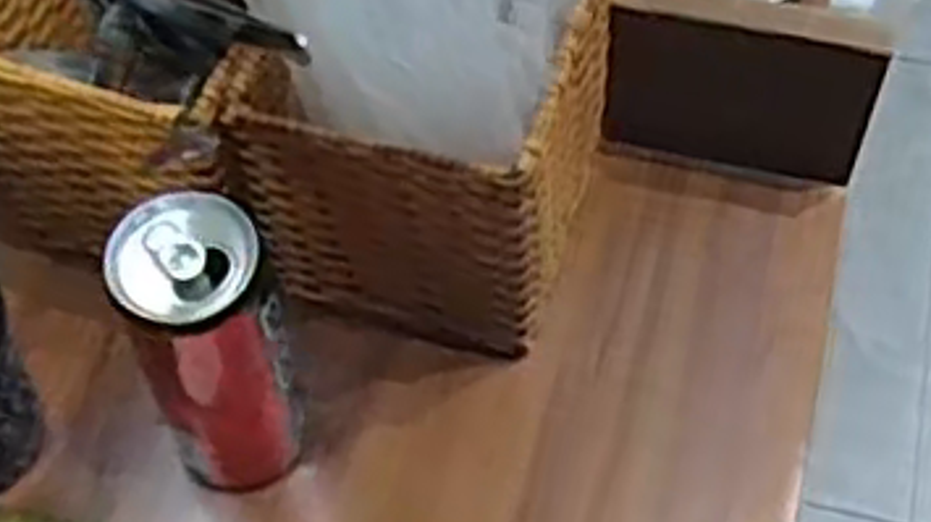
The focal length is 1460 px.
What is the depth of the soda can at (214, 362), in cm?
57.4
